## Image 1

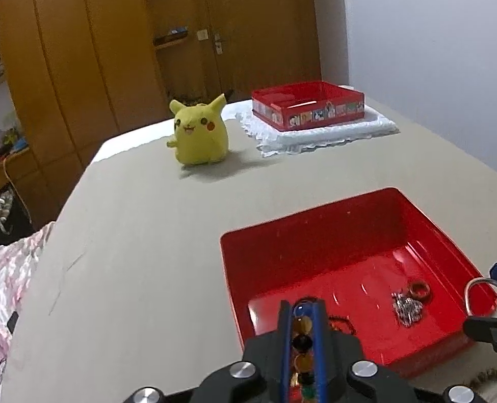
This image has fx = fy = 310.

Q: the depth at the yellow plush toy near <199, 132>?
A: 65.8 cm
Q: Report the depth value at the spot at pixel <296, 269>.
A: 40.4 cm
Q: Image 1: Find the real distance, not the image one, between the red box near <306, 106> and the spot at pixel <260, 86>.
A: 210.2 cm
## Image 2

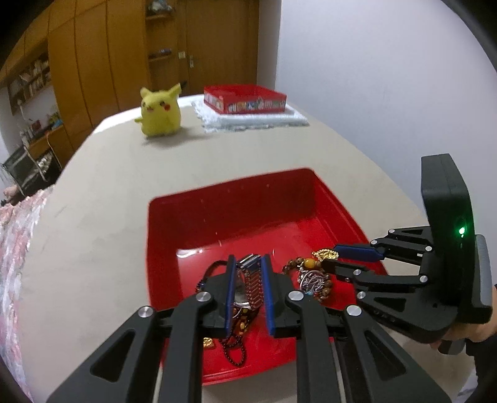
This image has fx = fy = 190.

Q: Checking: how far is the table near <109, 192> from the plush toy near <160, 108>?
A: 26.1 cm
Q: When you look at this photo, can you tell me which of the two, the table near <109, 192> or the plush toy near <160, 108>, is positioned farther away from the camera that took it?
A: The plush toy
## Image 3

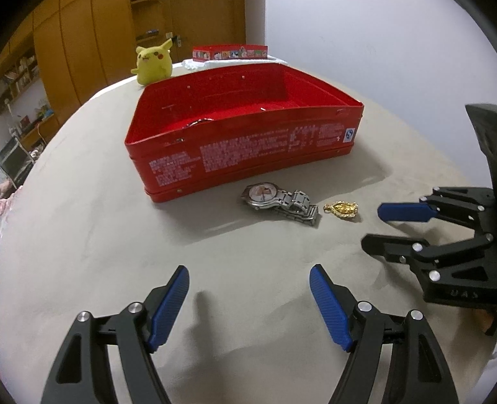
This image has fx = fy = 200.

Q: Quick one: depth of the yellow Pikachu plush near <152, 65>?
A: 46.3 cm
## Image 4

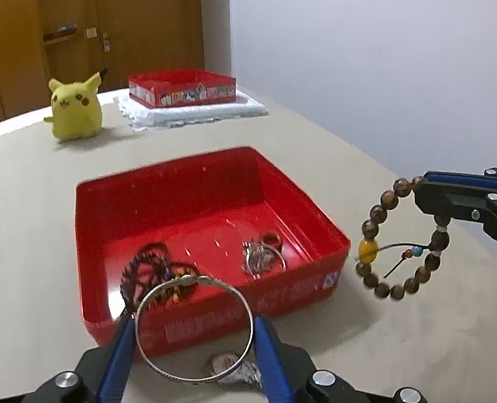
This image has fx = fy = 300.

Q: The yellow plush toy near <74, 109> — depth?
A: 57.2 cm
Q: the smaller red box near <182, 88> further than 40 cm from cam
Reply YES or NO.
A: YES
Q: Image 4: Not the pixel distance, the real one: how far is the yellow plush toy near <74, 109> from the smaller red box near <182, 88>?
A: 27.3 cm
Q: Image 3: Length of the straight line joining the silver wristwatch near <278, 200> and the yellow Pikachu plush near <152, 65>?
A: 62.6 cm
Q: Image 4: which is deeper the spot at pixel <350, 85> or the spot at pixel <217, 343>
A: The spot at pixel <350, 85>
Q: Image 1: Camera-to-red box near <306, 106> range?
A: 71.9 cm
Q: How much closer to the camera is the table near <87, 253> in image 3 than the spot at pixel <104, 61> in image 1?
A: 162.1 cm
